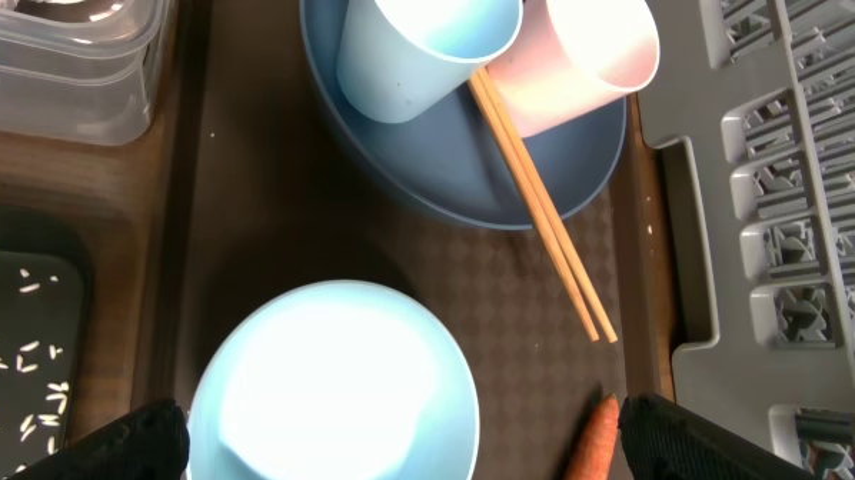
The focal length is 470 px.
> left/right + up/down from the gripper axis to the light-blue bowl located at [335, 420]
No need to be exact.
Left by 3 cm; down by 10 cm.
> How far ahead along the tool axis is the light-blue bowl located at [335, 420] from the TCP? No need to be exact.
10 cm.
